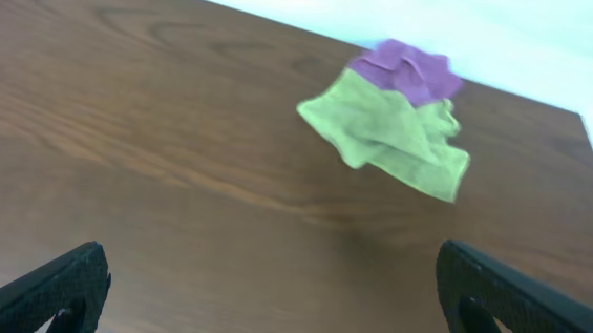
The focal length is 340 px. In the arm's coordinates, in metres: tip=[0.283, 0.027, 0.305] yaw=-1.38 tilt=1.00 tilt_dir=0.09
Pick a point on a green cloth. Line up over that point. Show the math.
Green cloth: pixel (387, 133)
Going straight down, the gripper lands: below the picture
Gap right in the picture ≈ 0.216 m
Gap up in the picture ≈ 0.250 m
Picture right, in the arm's axes = (cos(yaw), sin(yaw)) = (cos(-1.38), sin(-1.38)) = (0.190, -0.982)
Picture up, in the arm's axes = (-sin(yaw), cos(yaw)) = (0.982, 0.190)
Move = gap right × picture right + gap up × picture up = 0.216 × (0.190, -0.982) + 0.250 × (0.982, 0.190) = (0.287, -0.165) m
New position = tip + move = (0.283, 0.027) + (0.287, -0.165) = (0.570, -0.138) m
Length of the move = √(0.287² + (-0.165)²) = 0.331 m
Lined up to begin with (within 0.02 m)? 0.331 ≥ 0.02, so no
